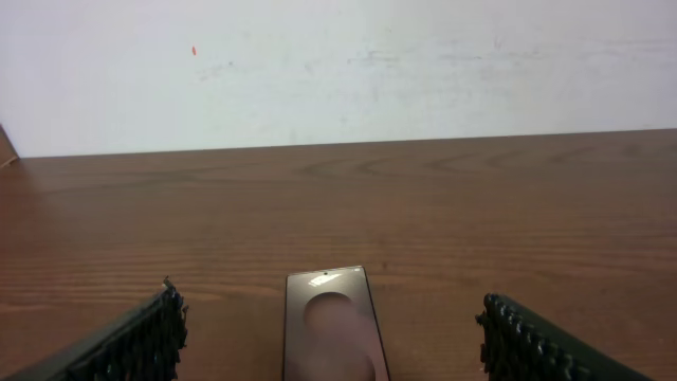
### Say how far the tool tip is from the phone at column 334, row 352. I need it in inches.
about 7.8 in

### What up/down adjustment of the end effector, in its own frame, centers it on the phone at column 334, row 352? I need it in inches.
6.3 in down

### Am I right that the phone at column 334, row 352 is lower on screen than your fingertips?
yes

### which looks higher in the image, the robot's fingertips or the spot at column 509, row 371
the robot's fingertips

